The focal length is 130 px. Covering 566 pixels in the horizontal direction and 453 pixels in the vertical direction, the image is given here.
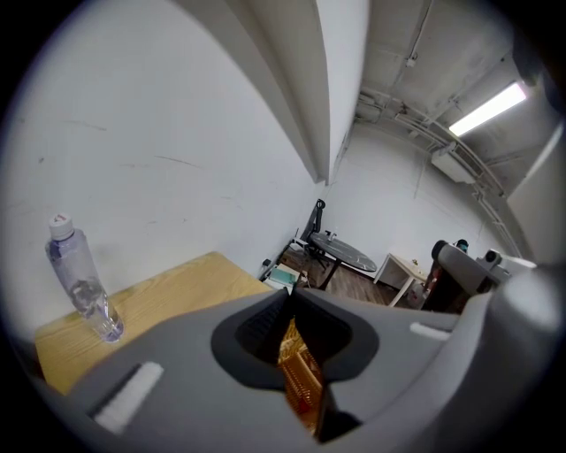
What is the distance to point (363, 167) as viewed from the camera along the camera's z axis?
233.0 centimetres

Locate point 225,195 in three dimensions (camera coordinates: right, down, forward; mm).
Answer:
(-196, -96, 420)

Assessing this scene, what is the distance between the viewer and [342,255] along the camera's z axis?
3.776ft

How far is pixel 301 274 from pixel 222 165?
61.78 inches

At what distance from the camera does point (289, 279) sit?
1237 mm

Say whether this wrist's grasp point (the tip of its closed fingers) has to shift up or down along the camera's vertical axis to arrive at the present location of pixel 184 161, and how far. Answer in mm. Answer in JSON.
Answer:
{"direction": "up", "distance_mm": 194}

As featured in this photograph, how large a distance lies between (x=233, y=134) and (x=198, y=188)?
0.184 metres

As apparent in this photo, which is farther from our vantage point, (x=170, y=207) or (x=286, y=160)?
(x=286, y=160)

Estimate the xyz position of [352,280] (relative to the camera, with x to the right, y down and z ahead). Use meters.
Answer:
(1.291, 1.075, 2.268)

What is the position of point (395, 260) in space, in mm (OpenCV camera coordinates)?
(2186, 709, 2129)

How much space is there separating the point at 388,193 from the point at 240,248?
2.931m

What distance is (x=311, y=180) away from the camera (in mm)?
1613

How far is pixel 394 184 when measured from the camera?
86.55 inches

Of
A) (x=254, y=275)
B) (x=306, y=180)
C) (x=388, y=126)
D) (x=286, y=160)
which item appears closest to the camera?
(x=286, y=160)

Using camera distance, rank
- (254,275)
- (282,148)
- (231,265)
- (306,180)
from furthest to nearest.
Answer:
(306,180), (254,275), (282,148), (231,265)

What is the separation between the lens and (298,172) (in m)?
1.012

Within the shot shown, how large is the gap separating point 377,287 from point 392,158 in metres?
2.701

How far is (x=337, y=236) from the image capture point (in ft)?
8.710

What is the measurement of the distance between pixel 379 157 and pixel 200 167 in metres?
3.132

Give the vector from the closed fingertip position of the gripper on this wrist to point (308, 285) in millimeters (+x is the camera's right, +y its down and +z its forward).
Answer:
(300, 741, 1527)

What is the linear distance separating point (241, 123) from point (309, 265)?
6.871 ft

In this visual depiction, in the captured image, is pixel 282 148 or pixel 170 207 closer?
pixel 170 207

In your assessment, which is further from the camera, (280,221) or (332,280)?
(332,280)

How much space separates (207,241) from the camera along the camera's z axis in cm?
42.1

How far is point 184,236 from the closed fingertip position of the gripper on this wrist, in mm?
357

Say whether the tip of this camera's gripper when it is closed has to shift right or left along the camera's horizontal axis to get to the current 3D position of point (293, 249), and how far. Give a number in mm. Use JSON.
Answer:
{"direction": "right", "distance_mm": 109}

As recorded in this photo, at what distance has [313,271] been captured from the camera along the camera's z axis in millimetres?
2124
